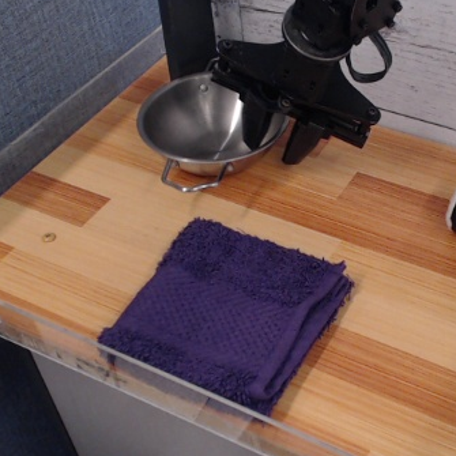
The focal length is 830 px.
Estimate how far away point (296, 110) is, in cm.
49.8
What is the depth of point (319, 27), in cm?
42.5
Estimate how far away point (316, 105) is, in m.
0.479
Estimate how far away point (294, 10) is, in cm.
43.2
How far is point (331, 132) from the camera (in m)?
0.504
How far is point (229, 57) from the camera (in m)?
0.476
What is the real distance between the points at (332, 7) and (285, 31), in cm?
3.8
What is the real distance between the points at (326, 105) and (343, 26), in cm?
6.4
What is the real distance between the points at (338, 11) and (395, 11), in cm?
4.0
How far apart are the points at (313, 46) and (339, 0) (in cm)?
3.3
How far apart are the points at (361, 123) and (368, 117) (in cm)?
0.9
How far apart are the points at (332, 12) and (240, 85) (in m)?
0.102
